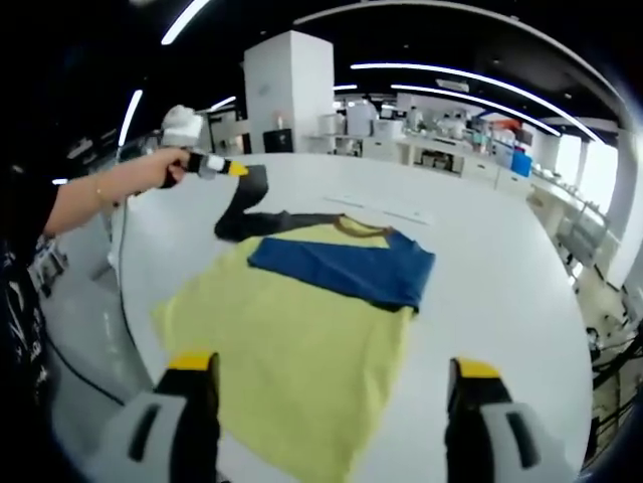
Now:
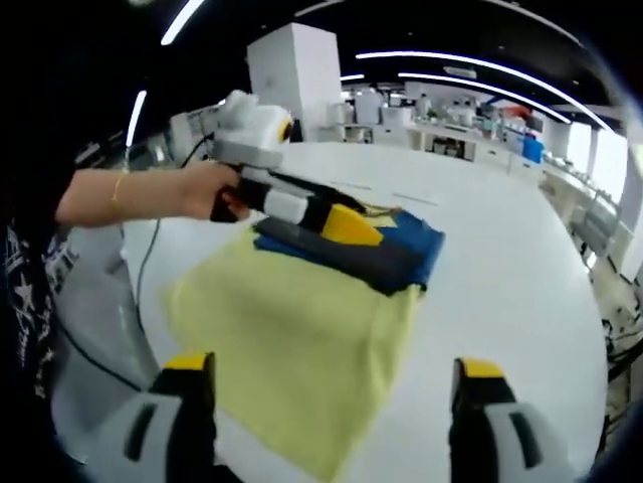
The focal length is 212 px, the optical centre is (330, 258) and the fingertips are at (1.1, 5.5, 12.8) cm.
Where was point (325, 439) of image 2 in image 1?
[326, 453]
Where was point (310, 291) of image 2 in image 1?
[305, 310]
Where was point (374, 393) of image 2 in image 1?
[370, 410]
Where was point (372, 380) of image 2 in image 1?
[368, 398]
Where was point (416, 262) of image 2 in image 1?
[408, 283]
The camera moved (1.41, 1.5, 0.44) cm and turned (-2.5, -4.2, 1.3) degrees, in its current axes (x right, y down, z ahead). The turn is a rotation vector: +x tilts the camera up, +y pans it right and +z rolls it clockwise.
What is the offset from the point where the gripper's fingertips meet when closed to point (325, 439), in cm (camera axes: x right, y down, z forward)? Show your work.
Match in image 1: (326, 453)
Lens distortion: large, but it mostly cancels out here
With the camera's turn undone = (326, 453) rotated by (2.5, 4.2, -1.3) degrees = (346, 437)
Disparity in x = 346 - 325 = 21 px
Pixels from centre = 346 - 330 = 16 px
Depth = (focal length · move right - pixels from centre · move ahead) / disparity = (212 · 1.41 - 16 · 0.44) / 21 = (298.92 - 7.04) / 21 = 291.88 / 21 = 13.9 cm
Right of the camera ≈ -0.4 cm
Down from the camera ≈ 16.1 cm
From the fingertips = (right, down, depth) - fingertips = (-0.4, 16.1, 13.9) - (1.1, 5.5, 12.8) = (-1.5, 10.6, 1.1) cm
If I closed now, would that point be between the fingertips? no
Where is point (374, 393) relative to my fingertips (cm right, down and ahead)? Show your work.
Match in image 1: (370, 410)
Lens distortion: too large to triangulate
Depth by eye ≈ 16.5 cm
Right of the camera ≈ 4.1 cm
Down from the camera ≈ 12.5 cm
From the fingertips = (right, down, depth) - fingertips = (4.1, 12.5, 16.5) - (1.1, 5.5, 12.8) = (3.0, 7.0, 3.7) cm
If I closed now, would that point be between the fingertips? no
